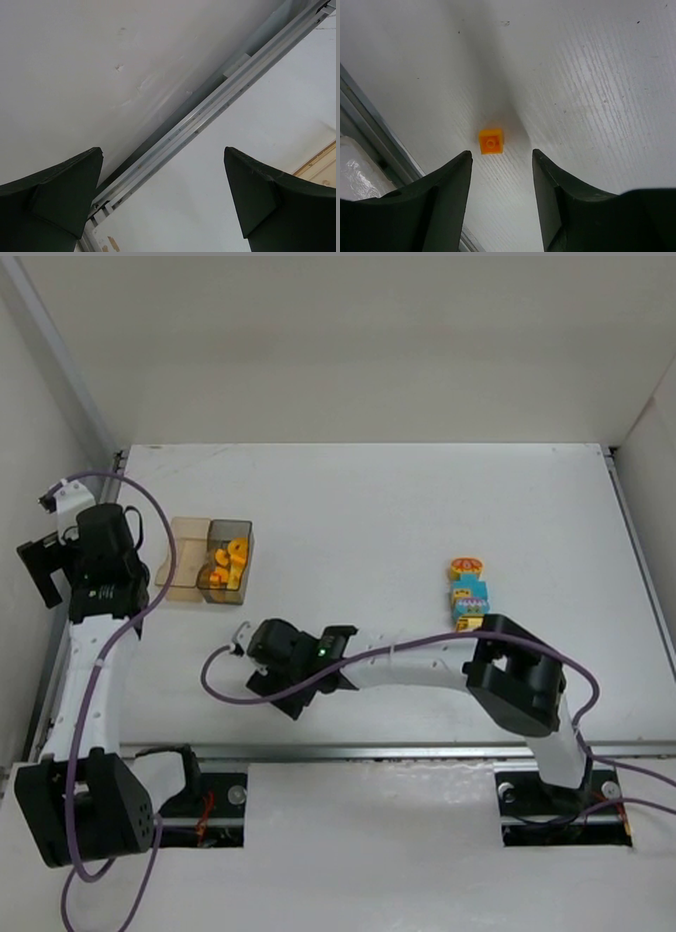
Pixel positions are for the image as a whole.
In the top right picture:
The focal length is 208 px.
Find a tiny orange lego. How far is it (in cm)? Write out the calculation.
Position in the image: (491, 141)
Edges: (490, 129), (491, 154)
Apparent size = sqrt((491 - 490)^2 + (154 - 129)^2) = 25 px
True size: about 1.9 cm
Distance = focal length * true size / apparent size = 208 * 1.9 / 25 = 15.8 cm
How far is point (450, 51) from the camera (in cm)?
13.8
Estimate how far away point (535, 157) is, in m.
0.125
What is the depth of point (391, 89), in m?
0.150
